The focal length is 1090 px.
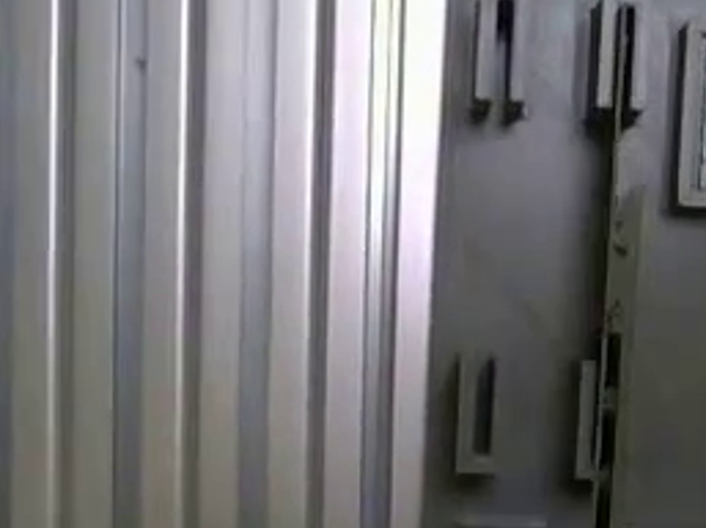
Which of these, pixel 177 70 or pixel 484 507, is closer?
pixel 484 507

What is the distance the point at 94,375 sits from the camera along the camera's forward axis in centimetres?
35.2

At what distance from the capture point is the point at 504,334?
0.34m

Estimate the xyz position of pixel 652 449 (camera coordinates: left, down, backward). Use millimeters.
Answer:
(-95, 59, -332)

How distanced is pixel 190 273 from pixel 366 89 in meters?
0.08

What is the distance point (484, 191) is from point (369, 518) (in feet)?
0.36

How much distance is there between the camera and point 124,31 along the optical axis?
14.20 inches

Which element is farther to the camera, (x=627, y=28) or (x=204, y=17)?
(x=204, y=17)

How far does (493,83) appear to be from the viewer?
0.33m

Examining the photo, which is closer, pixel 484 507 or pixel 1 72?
pixel 484 507

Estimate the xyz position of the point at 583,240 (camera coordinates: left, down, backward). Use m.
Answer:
(-0.073, -0.007, -0.338)

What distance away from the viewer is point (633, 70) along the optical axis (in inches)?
12.52

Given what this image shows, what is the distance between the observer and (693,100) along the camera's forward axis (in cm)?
32.8

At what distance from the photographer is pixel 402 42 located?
1.158 ft

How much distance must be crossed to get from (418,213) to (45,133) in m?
0.12

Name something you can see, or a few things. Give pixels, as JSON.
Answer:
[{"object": "ram", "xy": [608, 518]}]

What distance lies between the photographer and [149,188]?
0.35 meters

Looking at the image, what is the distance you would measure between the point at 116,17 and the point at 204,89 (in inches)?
1.36
